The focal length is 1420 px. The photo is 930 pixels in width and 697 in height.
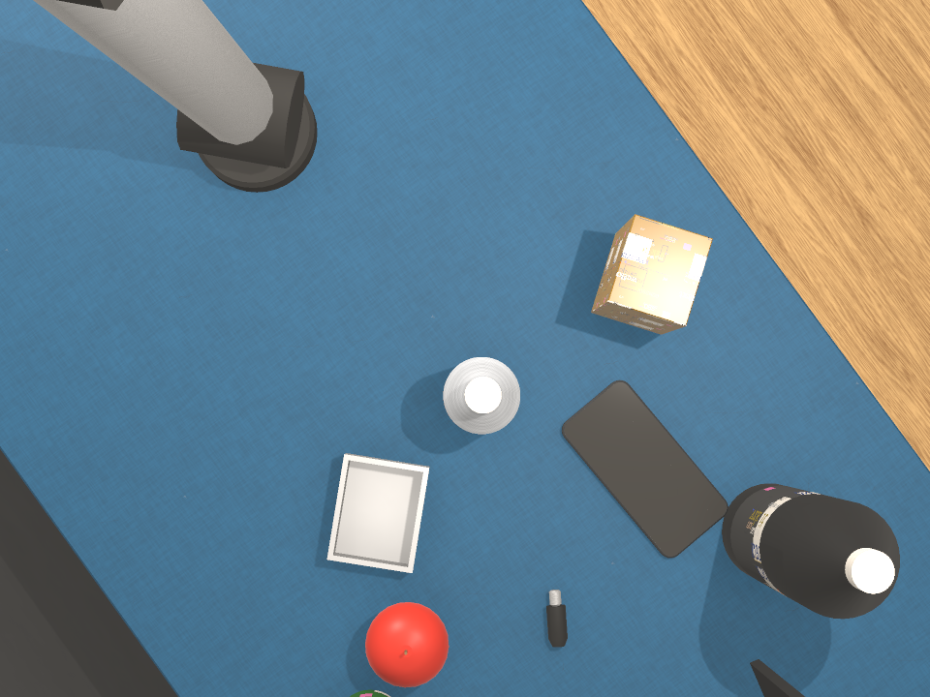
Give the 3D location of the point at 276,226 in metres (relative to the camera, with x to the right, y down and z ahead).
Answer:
(-0.172, -0.112, 1.292)

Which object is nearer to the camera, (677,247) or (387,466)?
(677,247)

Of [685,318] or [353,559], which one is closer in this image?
[685,318]

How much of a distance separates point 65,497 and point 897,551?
2.360ft

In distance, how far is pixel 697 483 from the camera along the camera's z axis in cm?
127.9

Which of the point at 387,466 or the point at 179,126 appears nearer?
the point at 179,126

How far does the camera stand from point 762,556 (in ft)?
3.675

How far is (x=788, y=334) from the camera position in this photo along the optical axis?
4.245 ft

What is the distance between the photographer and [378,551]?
127.8 cm

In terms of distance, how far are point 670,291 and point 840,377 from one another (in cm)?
23.3

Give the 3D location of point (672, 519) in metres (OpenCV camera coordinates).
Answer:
(0.187, 0.154, 1.277)

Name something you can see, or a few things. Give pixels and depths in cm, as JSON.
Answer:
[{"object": "box", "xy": [652, 275], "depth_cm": 115.8}, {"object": "phone", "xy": [644, 469], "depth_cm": 127.9}]

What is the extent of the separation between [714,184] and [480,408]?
0.329 meters

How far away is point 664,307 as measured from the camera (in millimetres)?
1157

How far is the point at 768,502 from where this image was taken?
1.170m

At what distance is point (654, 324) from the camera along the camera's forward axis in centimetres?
122.3

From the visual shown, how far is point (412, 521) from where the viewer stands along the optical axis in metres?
1.280

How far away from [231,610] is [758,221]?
122.9 cm
